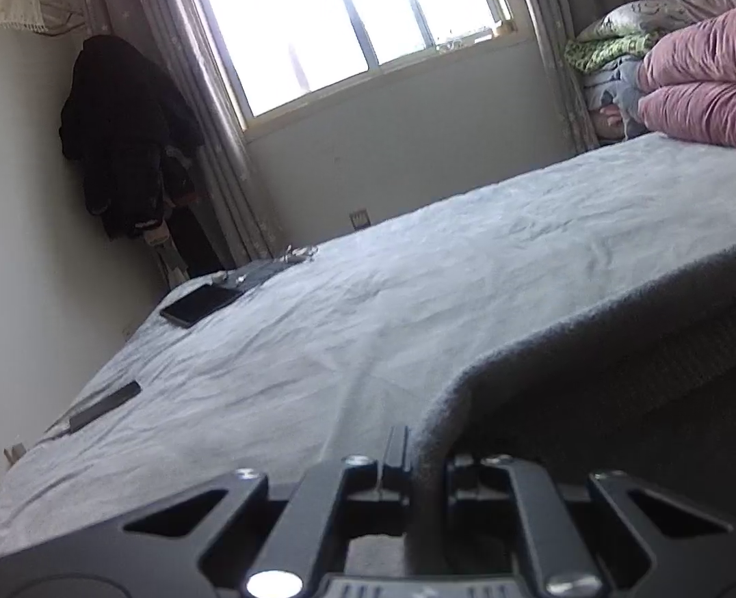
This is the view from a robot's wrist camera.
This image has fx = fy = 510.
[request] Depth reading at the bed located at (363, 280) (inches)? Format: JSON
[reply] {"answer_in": 36.1}
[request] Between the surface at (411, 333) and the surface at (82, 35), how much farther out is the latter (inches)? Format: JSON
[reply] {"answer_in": 56.9}
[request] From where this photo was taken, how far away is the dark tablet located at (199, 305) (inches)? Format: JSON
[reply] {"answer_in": 50.4}
